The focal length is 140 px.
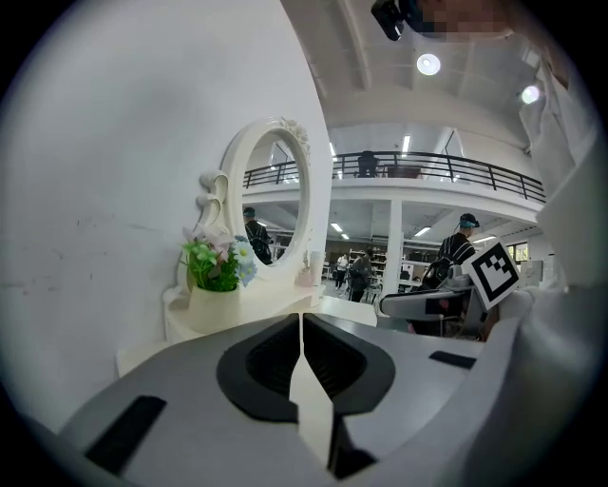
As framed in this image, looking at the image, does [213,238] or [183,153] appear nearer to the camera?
[213,238]

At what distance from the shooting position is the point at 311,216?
2.514 feet

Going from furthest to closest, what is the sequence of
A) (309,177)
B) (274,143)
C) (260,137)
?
(309,177) → (274,143) → (260,137)

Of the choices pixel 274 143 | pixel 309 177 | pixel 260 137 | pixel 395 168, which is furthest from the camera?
pixel 395 168

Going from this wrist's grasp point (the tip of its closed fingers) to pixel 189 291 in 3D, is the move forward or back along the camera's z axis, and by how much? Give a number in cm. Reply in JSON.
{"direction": "forward", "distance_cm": 13.9}

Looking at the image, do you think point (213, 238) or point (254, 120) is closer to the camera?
point (213, 238)

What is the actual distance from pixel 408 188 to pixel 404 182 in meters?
0.162

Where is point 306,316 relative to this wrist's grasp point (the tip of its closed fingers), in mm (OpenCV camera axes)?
(-4, -1, -13)

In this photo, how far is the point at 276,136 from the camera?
1.594 ft

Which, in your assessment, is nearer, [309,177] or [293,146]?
[293,146]

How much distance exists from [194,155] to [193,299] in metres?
0.315

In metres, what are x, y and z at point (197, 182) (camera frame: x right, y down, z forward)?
(-0.245, -0.148, 0.281)

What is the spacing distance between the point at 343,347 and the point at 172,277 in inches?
13.85

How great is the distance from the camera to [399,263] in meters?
2.306

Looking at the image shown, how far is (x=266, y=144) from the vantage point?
45.0cm

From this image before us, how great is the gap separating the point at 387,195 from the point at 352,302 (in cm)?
257.5

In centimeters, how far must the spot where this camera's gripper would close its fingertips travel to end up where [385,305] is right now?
12.1

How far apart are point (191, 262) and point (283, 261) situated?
459 mm

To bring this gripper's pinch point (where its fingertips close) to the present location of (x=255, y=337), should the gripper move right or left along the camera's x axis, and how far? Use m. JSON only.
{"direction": "left", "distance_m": 0.033}

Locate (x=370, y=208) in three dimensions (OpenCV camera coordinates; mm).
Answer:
(1674, -862, 3210)

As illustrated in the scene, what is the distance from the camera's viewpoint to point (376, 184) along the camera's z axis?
8.524ft

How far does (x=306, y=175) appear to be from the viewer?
2.327ft

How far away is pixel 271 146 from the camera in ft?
1.565

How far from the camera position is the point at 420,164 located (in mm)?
2437

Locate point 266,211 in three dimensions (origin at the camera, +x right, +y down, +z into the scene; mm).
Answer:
(-131, -126, 534)

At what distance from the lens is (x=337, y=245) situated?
193.21 inches

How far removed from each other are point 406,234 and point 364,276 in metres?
2.239
